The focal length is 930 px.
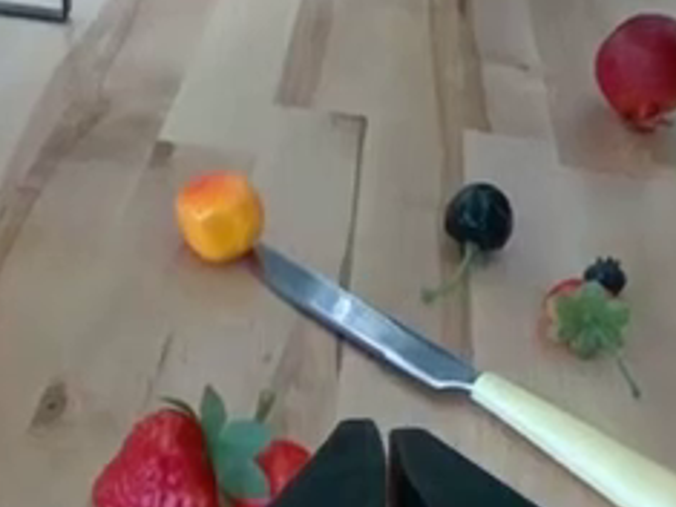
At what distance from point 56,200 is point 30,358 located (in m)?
0.09

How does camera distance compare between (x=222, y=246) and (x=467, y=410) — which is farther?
(x=222, y=246)

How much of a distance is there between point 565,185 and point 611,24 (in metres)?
0.19

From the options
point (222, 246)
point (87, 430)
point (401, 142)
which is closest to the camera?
point (87, 430)

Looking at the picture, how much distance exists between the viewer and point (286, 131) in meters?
0.41

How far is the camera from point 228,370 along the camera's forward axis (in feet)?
0.96

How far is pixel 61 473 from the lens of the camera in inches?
9.93

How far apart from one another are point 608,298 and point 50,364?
7.25 inches

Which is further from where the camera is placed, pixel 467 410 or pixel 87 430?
pixel 467 410

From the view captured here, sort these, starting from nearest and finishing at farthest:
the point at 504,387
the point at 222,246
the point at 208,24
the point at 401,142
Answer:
the point at 504,387 < the point at 222,246 < the point at 401,142 < the point at 208,24

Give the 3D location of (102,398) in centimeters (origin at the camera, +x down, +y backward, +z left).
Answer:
(4.4, -27.6, 7.1)

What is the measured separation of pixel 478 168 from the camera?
406 mm

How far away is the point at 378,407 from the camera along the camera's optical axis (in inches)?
11.30

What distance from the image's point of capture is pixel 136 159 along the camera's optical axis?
1.246ft

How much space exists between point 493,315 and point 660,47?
183 mm

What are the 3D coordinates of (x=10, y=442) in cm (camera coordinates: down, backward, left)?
(5.4, -25.8, 9.3)

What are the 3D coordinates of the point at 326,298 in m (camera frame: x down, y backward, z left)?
(0.016, -0.319, 0.004)

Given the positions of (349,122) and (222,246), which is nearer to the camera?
(222,246)

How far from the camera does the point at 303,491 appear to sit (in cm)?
8.5

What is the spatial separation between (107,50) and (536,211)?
0.22 meters

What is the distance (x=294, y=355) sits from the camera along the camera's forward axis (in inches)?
11.83

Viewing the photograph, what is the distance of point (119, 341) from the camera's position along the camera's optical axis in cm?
29.6

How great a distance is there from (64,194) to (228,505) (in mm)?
166
